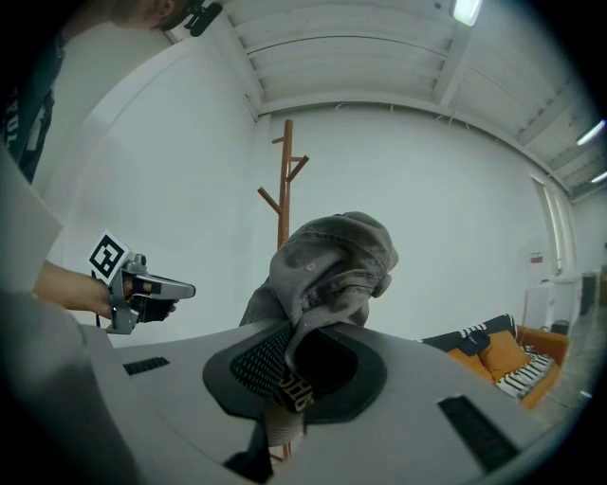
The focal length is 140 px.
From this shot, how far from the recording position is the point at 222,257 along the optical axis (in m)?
0.816

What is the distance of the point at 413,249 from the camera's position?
77.4cm

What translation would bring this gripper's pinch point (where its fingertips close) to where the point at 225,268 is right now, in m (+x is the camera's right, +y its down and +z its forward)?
(-0.484, 0.103, 0.728)

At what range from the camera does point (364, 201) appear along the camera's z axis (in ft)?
2.918

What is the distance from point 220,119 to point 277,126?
2.048 feet

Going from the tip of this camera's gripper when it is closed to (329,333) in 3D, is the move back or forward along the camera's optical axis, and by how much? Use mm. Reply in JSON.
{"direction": "back", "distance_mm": 36}

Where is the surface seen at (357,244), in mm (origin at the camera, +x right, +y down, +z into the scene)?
(37, 1, 95)

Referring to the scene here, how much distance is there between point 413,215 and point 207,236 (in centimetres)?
127.2

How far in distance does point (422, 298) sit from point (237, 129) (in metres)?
1.764

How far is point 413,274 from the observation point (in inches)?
29.47

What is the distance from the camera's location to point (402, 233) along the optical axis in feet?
2.645

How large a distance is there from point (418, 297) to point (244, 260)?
116.7 centimetres

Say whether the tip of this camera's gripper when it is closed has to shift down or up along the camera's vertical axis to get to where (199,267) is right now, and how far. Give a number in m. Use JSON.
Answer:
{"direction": "down", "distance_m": 0.071}

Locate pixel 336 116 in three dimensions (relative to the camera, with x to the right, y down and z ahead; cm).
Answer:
(30.9, -118.3, 105.8)

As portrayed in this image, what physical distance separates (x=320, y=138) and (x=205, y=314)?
4.891 ft

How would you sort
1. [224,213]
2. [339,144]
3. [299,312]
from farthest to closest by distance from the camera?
[339,144], [224,213], [299,312]

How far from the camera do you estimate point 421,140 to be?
863mm

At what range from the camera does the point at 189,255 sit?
0.590 meters

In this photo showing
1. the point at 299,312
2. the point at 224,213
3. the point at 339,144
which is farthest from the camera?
the point at 339,144

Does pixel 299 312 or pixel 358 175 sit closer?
pixel 299 312

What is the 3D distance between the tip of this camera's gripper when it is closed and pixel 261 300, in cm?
2.7

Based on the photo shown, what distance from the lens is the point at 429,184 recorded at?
0.807m

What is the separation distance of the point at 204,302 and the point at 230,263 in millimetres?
305

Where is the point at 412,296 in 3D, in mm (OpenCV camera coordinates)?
(670, 321, 728)

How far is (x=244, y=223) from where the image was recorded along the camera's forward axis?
0.988m

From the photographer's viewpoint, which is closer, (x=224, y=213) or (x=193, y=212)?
(x=193, y=212)

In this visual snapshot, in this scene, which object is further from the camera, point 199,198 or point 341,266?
point 199,198
